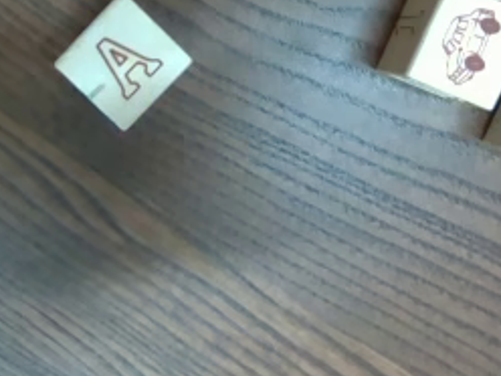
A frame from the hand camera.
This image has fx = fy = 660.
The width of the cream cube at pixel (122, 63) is 3.0 cm.
